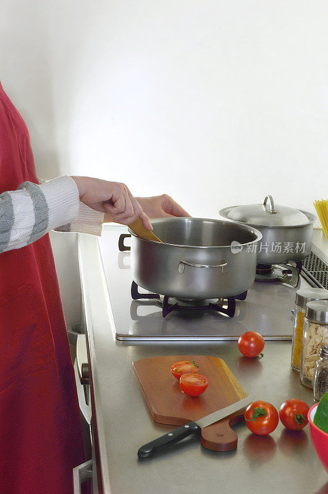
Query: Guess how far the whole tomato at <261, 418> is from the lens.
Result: Estimated at 42.3 in.
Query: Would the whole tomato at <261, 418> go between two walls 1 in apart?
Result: no
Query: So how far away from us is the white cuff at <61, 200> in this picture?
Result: I'd estimate 51.4 in.
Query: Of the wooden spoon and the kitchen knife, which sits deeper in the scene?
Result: The wooden spoon is the farther one.
